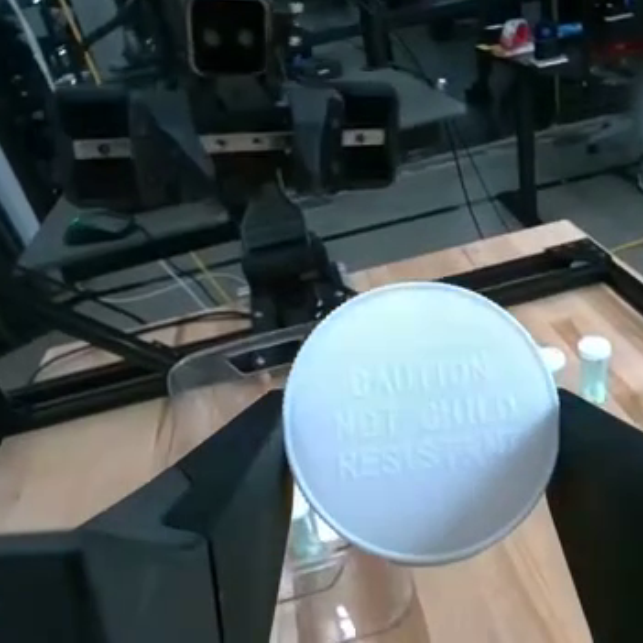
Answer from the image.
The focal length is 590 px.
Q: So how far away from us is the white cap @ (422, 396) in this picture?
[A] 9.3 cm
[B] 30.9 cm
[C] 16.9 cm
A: A
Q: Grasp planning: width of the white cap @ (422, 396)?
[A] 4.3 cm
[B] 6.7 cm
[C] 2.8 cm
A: A
